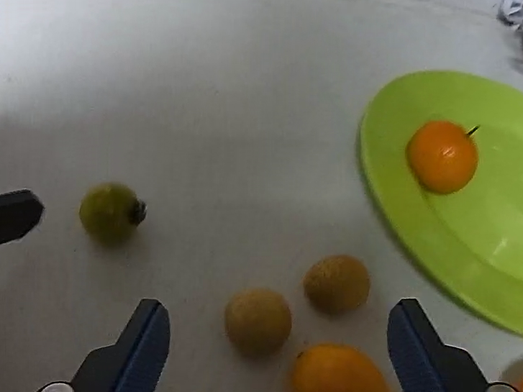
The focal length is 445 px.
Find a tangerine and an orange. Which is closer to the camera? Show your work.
Tangerine: at (443, 155), depth ≈ 22.3 cm
Orange: at (339, 387), depth ≈ 14.2 cm
Comparison: 14.2 < 22.3
Answer: orange
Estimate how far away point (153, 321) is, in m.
0.10
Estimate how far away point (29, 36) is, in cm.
29.6
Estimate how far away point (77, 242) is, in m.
0.19
